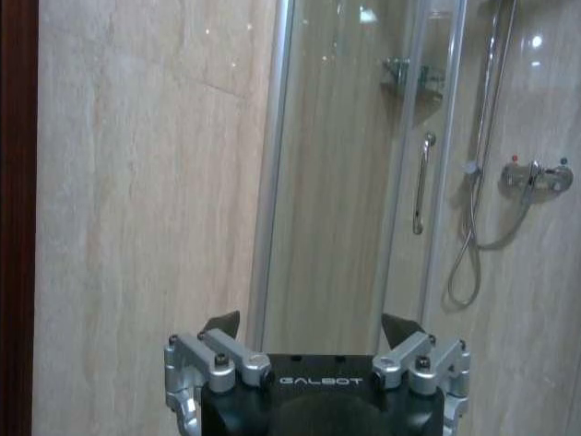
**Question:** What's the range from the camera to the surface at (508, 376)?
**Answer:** 1082 millimeters.

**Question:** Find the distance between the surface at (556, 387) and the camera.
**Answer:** 1000 millimeters.

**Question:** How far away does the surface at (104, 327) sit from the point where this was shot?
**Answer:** 581 millimeters.

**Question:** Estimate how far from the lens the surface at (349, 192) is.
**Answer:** 689 millimeters.

